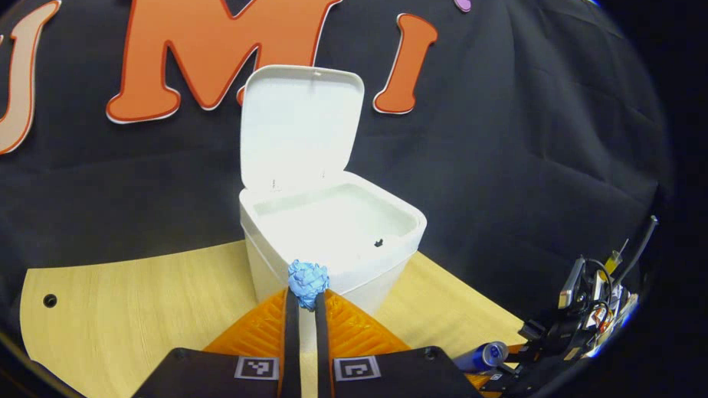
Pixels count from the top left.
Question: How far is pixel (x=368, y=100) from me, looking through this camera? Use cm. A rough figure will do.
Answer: 49

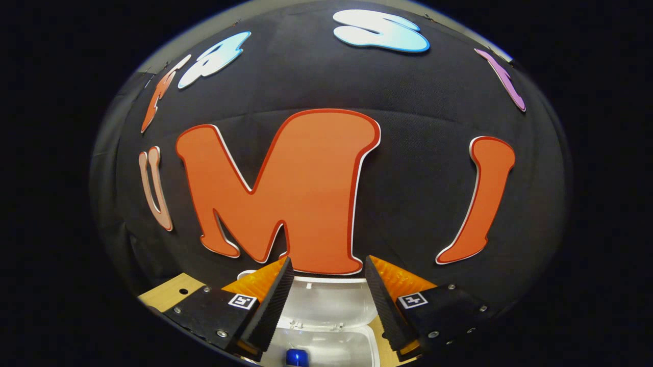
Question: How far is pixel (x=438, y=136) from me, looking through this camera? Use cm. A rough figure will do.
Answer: 18

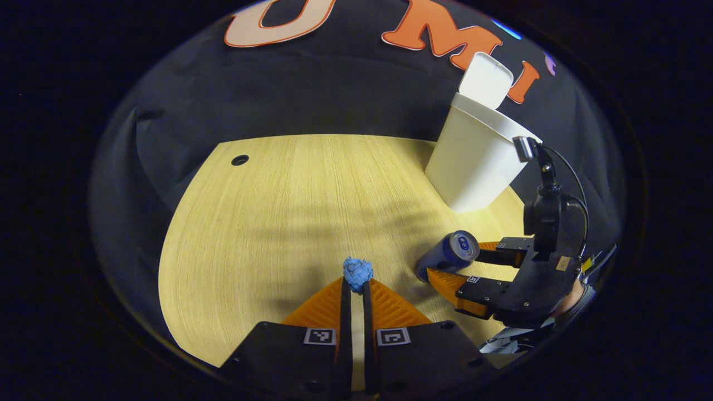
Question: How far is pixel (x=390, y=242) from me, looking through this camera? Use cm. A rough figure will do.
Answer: 32

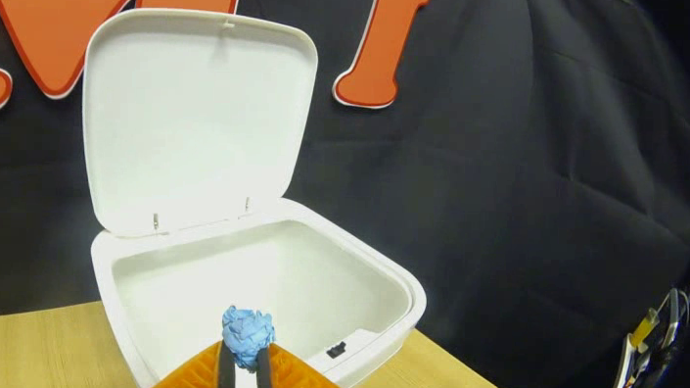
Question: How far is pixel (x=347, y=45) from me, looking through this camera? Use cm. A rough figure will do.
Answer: 41

